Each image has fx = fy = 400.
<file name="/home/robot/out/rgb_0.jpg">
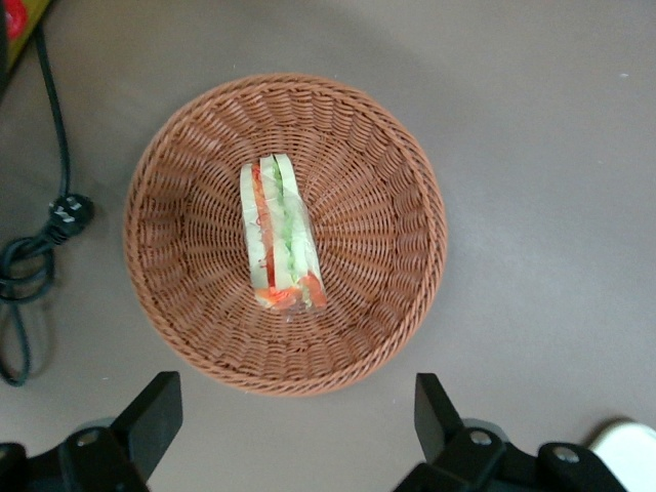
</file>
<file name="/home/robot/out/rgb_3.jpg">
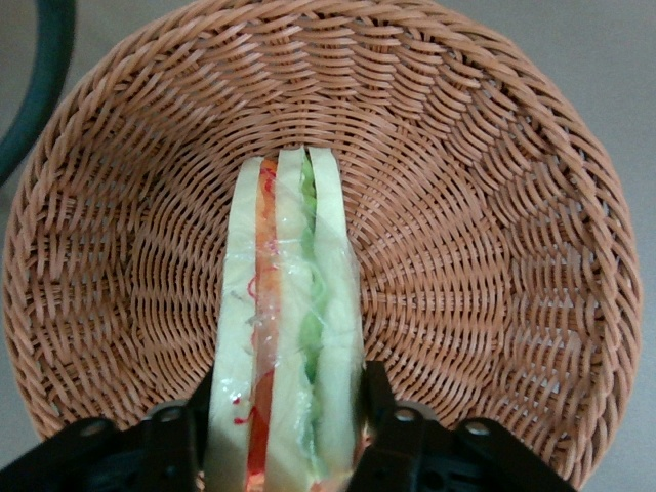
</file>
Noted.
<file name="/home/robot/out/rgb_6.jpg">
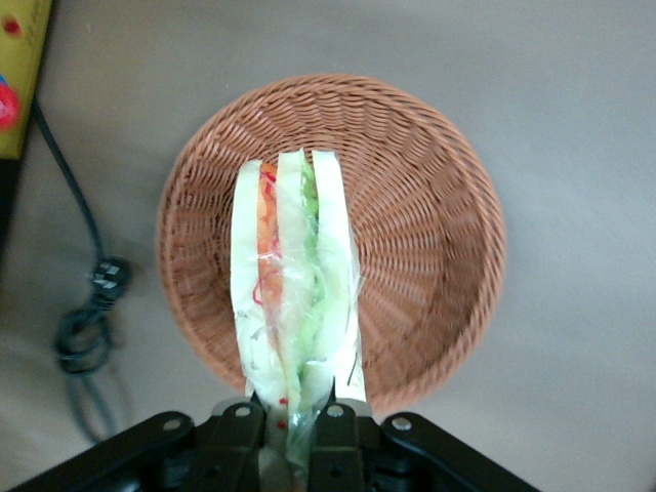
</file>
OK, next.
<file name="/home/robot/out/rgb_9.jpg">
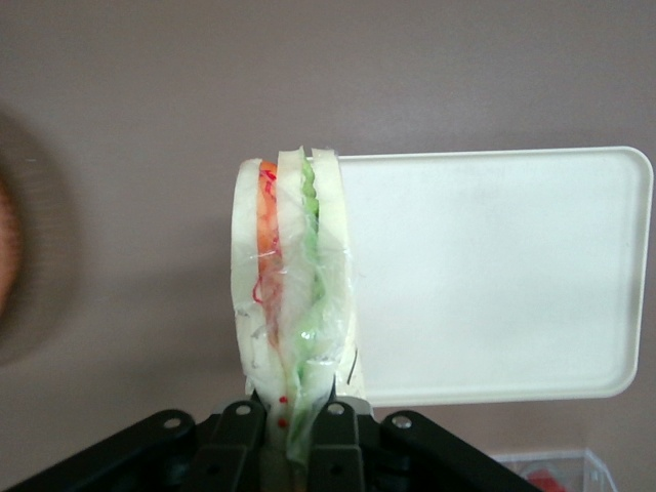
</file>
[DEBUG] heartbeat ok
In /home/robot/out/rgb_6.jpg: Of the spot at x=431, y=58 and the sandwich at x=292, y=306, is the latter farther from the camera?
No.
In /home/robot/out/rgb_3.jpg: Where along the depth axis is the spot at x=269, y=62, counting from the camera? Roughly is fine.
8 in.
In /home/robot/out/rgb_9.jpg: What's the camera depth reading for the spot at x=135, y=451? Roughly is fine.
4 in.
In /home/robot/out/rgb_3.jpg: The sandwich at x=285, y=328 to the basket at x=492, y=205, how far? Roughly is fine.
5 in.
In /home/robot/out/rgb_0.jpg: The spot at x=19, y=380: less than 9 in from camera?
No.
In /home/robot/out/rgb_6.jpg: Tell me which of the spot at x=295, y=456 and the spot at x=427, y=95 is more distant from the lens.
The spot at x=427, y=95.
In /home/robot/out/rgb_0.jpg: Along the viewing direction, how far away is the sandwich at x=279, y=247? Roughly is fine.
12 in.
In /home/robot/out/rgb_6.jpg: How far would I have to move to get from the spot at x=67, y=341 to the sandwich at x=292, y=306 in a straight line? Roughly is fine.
16 in.
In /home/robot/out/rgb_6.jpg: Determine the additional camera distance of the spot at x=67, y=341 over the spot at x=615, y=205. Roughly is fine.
3 in.
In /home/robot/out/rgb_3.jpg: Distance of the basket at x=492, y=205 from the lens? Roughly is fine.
8 in.
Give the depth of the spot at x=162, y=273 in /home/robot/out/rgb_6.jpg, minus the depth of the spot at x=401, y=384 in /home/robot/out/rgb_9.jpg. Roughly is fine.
-3 in.
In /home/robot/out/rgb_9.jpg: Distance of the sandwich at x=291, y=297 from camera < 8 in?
Yes.
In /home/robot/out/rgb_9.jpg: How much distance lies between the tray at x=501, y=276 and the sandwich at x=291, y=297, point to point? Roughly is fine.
14 in.
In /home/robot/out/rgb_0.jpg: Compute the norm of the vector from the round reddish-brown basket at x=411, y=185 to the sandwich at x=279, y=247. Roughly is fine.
5 in.
